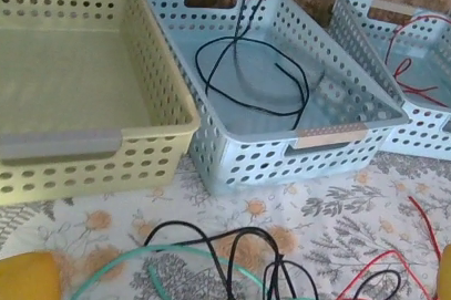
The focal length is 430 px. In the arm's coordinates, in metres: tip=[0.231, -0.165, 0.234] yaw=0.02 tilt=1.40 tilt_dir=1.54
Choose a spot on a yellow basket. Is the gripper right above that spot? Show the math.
Yellow basket: pixel (38, 89)
Spot straight below the gripper: below the image
Offset right in the image ≈ -0.160 m
Offset up in the image ≈ 0.314 m
Image right, in the arm's axes = (cos(yaw), sin(yaw)) = (cos(0.02), sin(0.02)) = (1.000, 0.020)
Image up, in the arm's axes = (-sin(yaw), cos(yaw)) = (-0.020, 1.000)
Move = offset right * image right + offset up * image up = -0.160 * (1.000, 0.020) + 0.314 * (-0.020, 1.000) = (-0.166, 0.311) m
New position = tip + move = (0.231, -0.165) + (-0.166, 0.311) = (0.065, 0.146) m
Length of the move = sqrt((-0.166)^2 + 0.311^2) = 0.353 m
Lined up (within 0.02 m)? 0.353 >= 0.02, so no
